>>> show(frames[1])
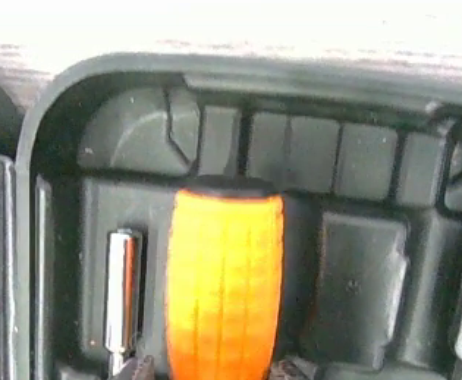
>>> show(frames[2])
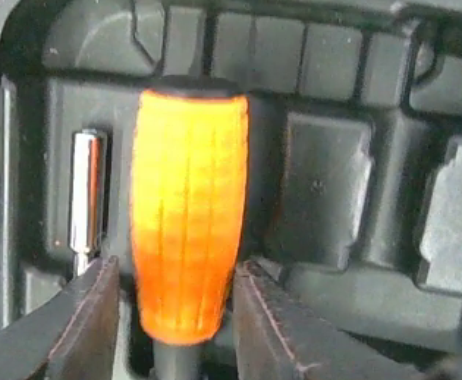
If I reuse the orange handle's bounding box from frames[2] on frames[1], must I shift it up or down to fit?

Down

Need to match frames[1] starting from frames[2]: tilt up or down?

Up

